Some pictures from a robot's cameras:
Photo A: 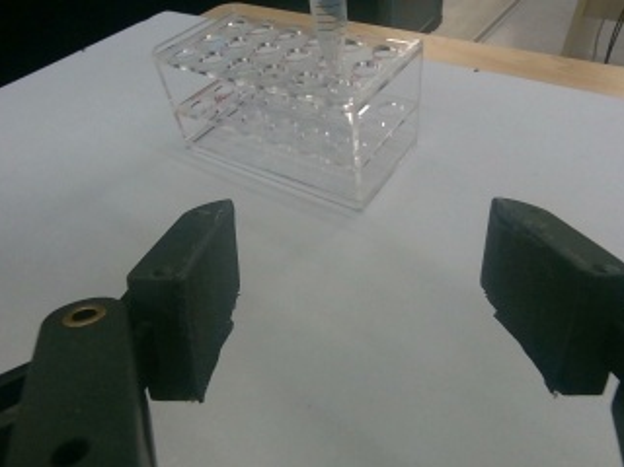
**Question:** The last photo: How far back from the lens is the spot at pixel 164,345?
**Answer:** 7.4 cm

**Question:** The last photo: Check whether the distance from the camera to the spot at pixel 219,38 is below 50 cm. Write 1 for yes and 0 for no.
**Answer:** 1

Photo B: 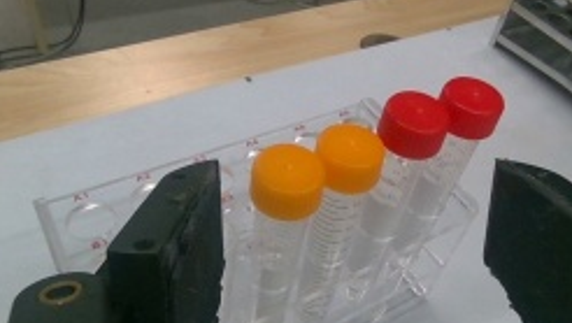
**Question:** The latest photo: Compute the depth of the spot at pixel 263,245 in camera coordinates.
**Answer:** 15.5 cm

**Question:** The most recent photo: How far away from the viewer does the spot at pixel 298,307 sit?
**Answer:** 19.0 cm

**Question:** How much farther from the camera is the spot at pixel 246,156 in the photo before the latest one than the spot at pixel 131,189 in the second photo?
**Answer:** 10.4 cm

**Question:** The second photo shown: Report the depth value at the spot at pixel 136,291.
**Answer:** 7.2 cm

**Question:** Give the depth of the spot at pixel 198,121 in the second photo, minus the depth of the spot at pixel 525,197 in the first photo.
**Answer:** 8.1 cm

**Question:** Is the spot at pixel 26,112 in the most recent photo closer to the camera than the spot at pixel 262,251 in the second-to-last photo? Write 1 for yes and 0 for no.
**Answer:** 0

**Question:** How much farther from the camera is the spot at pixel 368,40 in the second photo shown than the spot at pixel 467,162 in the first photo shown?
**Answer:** 18.5 cm

